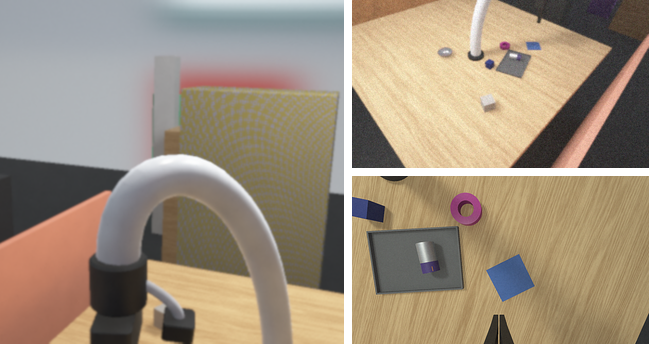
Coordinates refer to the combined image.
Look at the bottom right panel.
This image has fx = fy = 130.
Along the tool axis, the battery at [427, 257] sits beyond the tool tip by 0.128 m.
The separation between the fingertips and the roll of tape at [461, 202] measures 0.234 m.
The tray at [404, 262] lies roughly 0.264 m from the fingertips.
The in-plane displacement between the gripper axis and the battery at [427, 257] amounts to 0.138 m to the left and 0.056 m up.
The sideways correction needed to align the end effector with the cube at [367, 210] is 0.246 m to the left.
